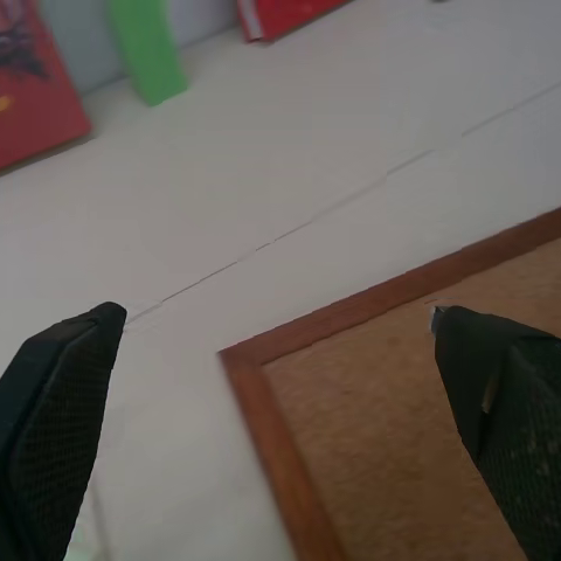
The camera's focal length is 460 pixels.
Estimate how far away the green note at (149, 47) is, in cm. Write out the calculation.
True span ≈ 5.6 cm
Endpoints: (122, 55), (174, 41)
Span in pixels = √((174 - 122)² + (55 - 41)²) = 54 px
Depth = focal length × true span / span in pixels = 460 × 5.6 / 54 = 47.7 cm
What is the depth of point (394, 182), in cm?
32.3
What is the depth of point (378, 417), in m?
0.202
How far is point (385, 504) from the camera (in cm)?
17.8
